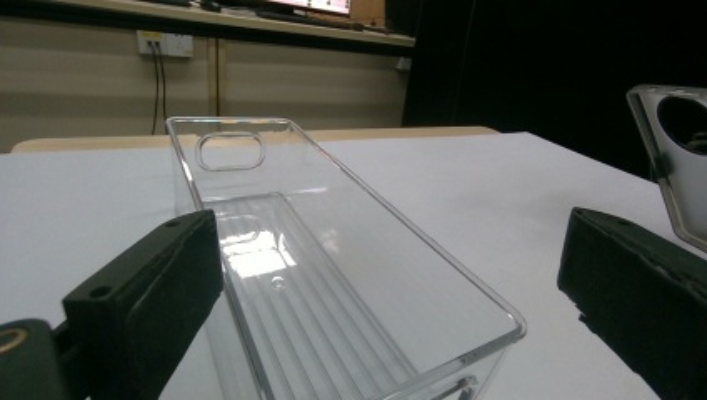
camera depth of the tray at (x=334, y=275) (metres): 0.248
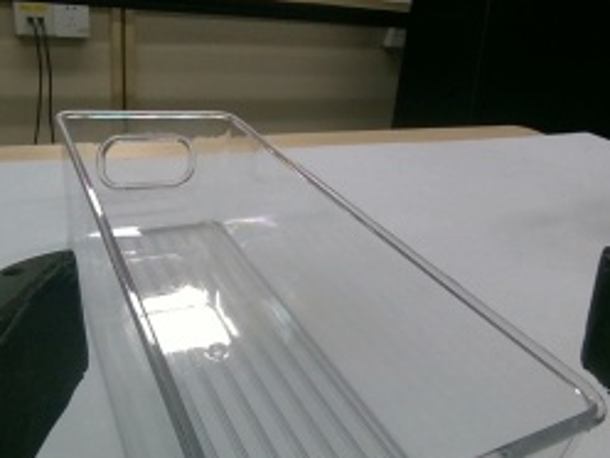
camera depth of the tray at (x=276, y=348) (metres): 0.239
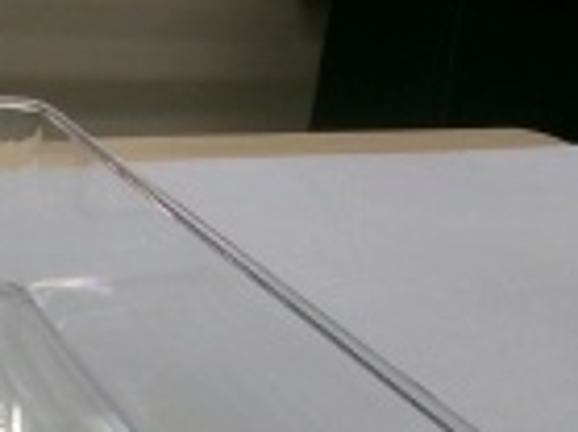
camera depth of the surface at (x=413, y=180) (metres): 0.566
